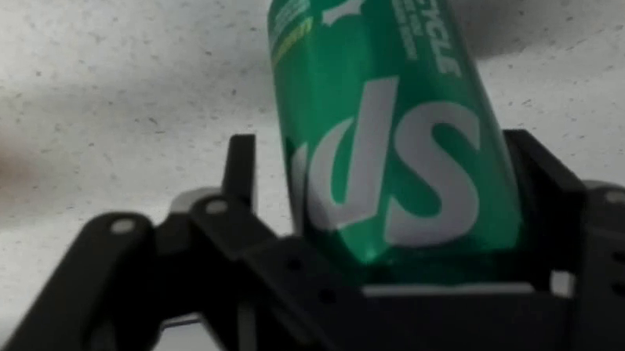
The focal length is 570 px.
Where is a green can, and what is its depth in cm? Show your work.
Location: (376, 33)
Edge pixels: (281, 134), (490, 104)
Apparent span = √((490 - 281)² + (134 - 104)²) = 211 px
True span ≈ 5.3 cm
Depth = focal length · true span / apparent span = 570 · 5.3 / 211 = 14.3 cm
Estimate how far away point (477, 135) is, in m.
0.13
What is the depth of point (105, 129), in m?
0.23
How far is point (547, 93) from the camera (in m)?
0.25
